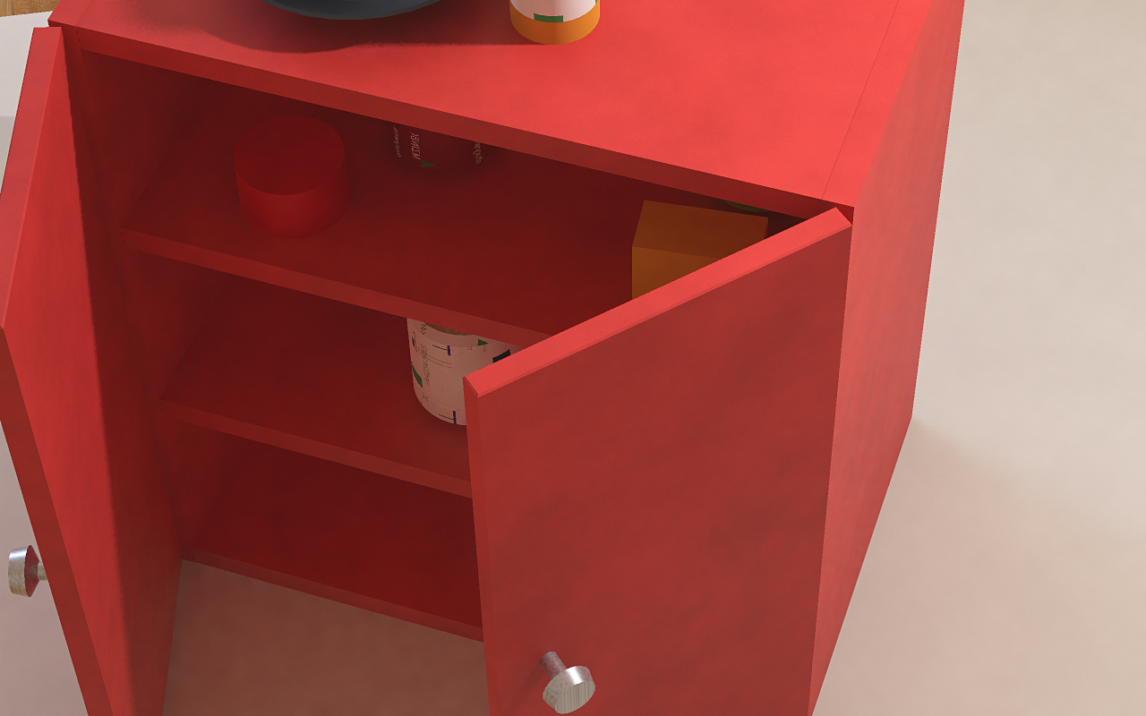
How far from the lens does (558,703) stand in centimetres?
134.2

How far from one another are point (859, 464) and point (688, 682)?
6.63 inches

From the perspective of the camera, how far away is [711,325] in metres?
1.23

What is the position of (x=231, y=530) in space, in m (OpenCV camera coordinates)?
(-0.219, 0.110, 1.688)

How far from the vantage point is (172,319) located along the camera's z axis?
5.102 feet

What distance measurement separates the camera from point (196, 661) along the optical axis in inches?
64.68

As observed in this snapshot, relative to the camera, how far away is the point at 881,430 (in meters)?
1.60

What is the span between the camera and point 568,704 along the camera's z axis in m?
1.35

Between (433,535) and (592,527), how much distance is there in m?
0.40

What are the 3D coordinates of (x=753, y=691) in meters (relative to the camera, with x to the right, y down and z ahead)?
(0.103, 0.191, 1.508)

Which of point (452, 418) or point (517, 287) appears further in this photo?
point (452, 418)

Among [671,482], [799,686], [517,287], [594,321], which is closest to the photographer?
[594,321]

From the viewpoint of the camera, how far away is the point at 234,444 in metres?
1.71

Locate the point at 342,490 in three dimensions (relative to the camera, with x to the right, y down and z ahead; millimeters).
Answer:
(-149, 86, 1707)

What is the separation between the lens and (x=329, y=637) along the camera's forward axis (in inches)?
65.06

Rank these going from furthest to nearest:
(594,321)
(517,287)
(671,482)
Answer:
(517,287) → (671,482) → (594,321)

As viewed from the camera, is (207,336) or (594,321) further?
(207,336)

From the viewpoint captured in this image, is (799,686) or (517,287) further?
(799,686)

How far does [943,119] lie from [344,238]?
0.35 m

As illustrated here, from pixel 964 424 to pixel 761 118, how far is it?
0.52 m

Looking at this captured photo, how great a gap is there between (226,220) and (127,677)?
270 mm

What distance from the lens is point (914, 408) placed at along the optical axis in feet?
5.78

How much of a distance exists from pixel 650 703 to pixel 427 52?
387 mm
